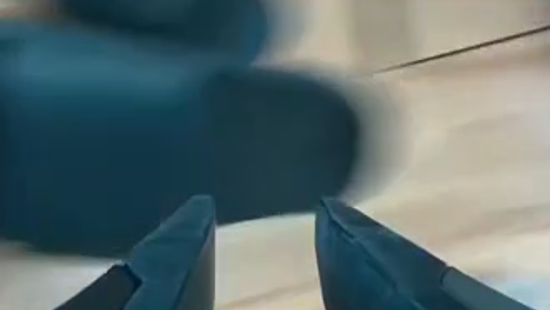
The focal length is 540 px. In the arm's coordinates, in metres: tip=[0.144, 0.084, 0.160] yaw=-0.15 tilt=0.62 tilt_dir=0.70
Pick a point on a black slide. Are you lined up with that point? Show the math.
Black slide: at (97, 137)
Going straight down, the gripper lands at: (106, 199)
Offset right in the picture ~ -0.005 m
Offset up in the picture ~ 0.027 m
Picture right, in the arm's axes = (cos(yaw), sin(yaw)) = (cos(-0.15), sin(-0.15)) = (0.989, -0.149)
Picture up, in the arm's axes = (-sin(yaw), cos(yaw)) = (0.149, 0.989)
Move = offset right * picture right + offset up * picture up = -0.005 * (0.989, -0.149) + 0.027 * (0.149, 0.989) = (-0.001, 0.027) m
Goal = tip + move = (0.144, 0.084) + (-0.001, 0.027) = (0.143, 0.111) m
Length of the move = sqrt((-0.001)**2 + 0.027**2) = 0.027 m
Lined up (within 0.02 m)? 0.027 >= 0.02, so no
